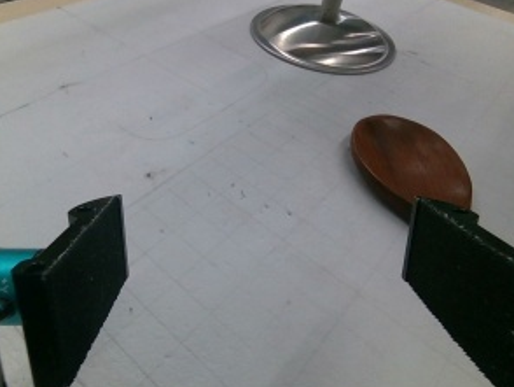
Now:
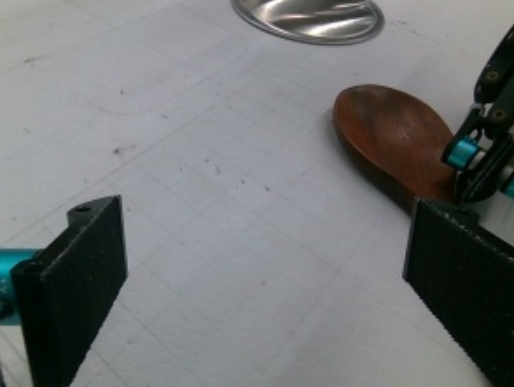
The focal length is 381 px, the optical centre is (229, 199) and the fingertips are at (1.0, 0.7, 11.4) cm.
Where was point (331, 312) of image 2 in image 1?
[352, 331]
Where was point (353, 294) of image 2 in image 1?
[372, 314]
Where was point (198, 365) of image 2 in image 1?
[231, 378]
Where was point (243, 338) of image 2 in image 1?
[272, 355]
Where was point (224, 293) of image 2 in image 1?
[253, 311]
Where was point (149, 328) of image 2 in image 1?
[185, 343]
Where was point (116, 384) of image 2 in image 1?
out of view
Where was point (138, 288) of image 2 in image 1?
[174, 305]
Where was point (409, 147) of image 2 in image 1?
[424, 175]
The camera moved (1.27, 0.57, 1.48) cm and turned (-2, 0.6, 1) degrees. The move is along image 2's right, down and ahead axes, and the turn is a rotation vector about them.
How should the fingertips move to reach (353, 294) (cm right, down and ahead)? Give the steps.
In image 1: (372, 314)
Lens distortion: small
With the camera's turn undone = (372, 314) rotated by (2, -0.6, -1) degrees = (368, 297)
Shift in x = 368 - 353 = 15 px
Pixels from centre = 368 - 229 = 139 px
Depth = (focal length * move right - pixels from centre * move ahead) / shift = (381 * 1.27 - 139 * 1.48) / 15 = (483.87 - 205.72) / 15 = 278.15 / 15 = 18.5 cm
Right of the camera = (x - centre x) * depth / focal length = (353 - 229) * 18.5 / 381 = 6.0 cm
Down from the camera = (y - centre y) * depth / focal length = (294 - 199) * 18.5 / 381 = 4.6 cm
From the fingertips = (right, down, depth) - fingertips = (6.0, 4.6, 18.5) - (1.0, 0.7, 11.4) = (5.0, 3.9, 7.1) cm
If I closed now, would that point be between the fingertips? no
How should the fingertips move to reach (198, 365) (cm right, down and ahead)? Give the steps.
In image 1: (231, 378)
Lens distortion: small
With the camera's turn undone = (231, 378) rotated by (2, -0.6, -1) degrees = (230, 362)
Shift in x = 230 - 198 = 32 px
Pixels from centre = 230 - 229 = 1 px
Depth = (focal length * move right - pixels from centre * move ahead) / shift = (381 * 1.27 - 1 * 1.48) / 32 = (483.87 - 1.48) / 32 = 482.39 / 32 = 15.1 cm
Right of the camera = (x - centre x) * depth / focal length = (198 - 229) * 15.1 / 381 = -1.2 cm
Down from the camera = (y - centre y) * depth / focal length = (365 - 199) * 15.1 / 381 = 6.6 cm
From the fingertips = (right, down, depth) - fingertips = (-1.2, 6.6, 15.1) - (1.0, 0.7, 11.4) = (-2.2, 5.9, 3.7) cm
If I closed now, would that point be between the fingertips? no
